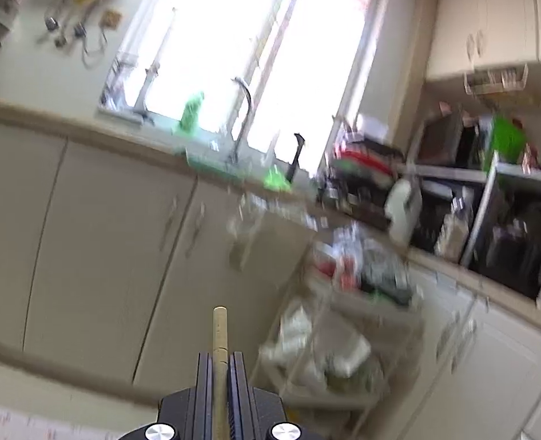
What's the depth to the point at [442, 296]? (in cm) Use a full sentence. In camera coordinates, the point at [442, 296] has a depth of 96.3 centimetres.
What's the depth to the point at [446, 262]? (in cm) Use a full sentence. In camera coordinates, the point at [446, 262] has a depth of 107.3 centimetres.
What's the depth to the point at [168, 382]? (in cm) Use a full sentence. In camera coordinates, the point at [168, 382] has a depth of 99.2 centimetres.
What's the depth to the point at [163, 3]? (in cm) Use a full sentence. In camera coordinates, the point at [163, 3] has a depth of 141.4 centimetres.
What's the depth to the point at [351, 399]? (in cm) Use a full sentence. In camera coordinates, the point at [351, 399] has a depth of 88.8 centimetres.
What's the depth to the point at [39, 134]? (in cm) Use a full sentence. In camera coordinates, the point at [39, 134] has a depth of 78.4 centimetres.
